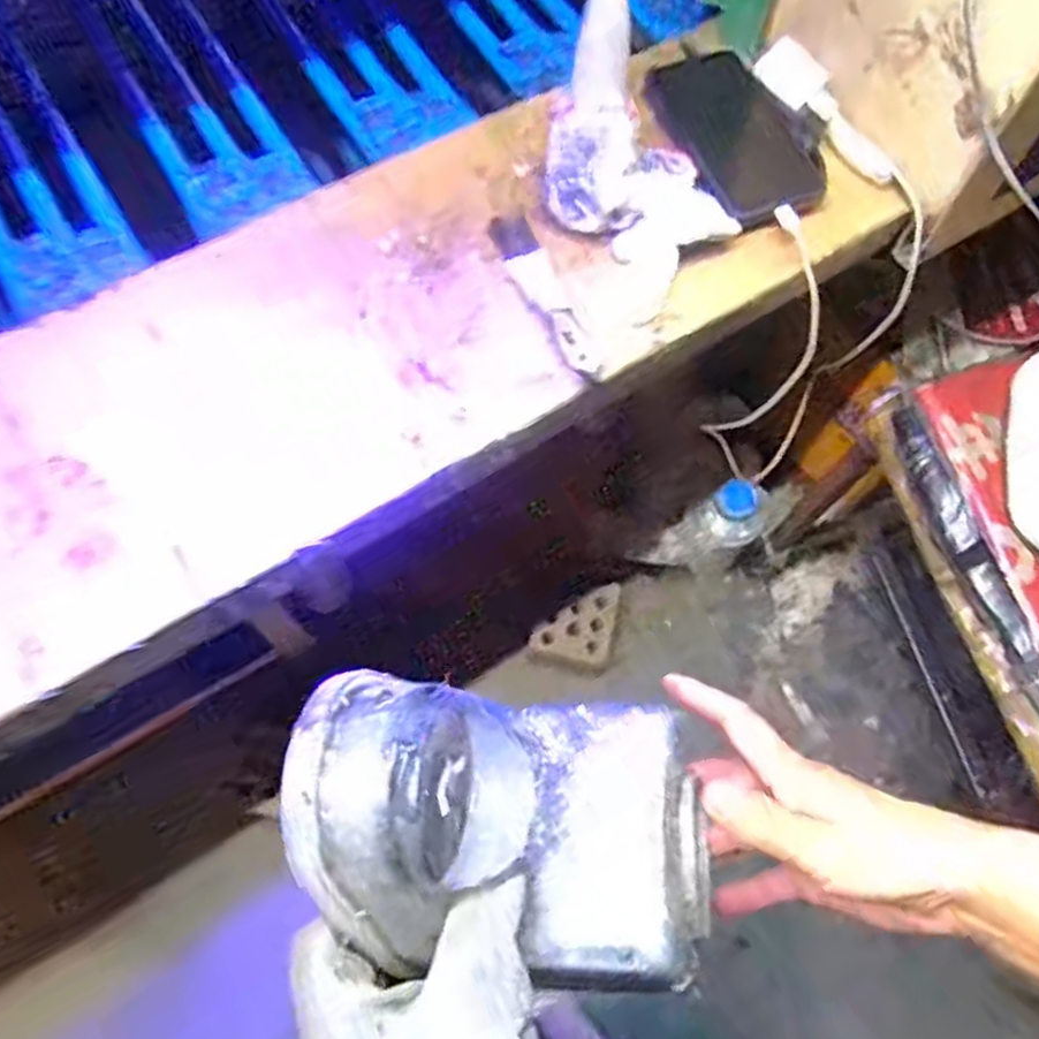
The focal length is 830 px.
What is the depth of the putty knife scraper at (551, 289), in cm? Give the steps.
Edges: (496, 217), (600, 376)
Real span ≈ 12.8 cm
Apparent span = √((600 − 496)² + (376 − 217)²) = 190 px
Depth = focal length × real span ÷ apparent span = 830 × 12.8 ÷ 190 = 55.9 cm
